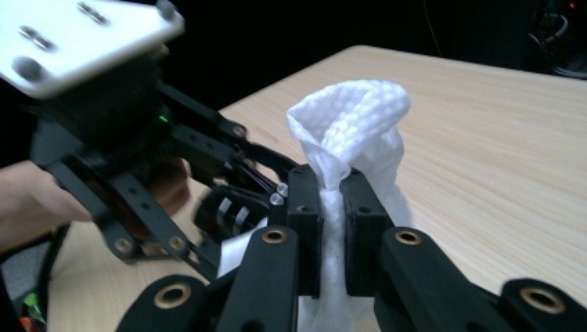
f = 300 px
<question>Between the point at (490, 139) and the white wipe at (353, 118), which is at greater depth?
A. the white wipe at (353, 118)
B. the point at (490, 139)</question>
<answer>B</answer>
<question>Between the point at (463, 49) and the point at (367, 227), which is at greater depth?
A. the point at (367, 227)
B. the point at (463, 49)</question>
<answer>B</answer>
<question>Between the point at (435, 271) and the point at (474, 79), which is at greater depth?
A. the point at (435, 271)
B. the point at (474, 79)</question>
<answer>B</answer>
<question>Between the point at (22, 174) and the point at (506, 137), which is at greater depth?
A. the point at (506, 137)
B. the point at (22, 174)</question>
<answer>A</answer>
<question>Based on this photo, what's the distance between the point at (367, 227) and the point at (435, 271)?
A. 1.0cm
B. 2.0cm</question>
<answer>B</answer>
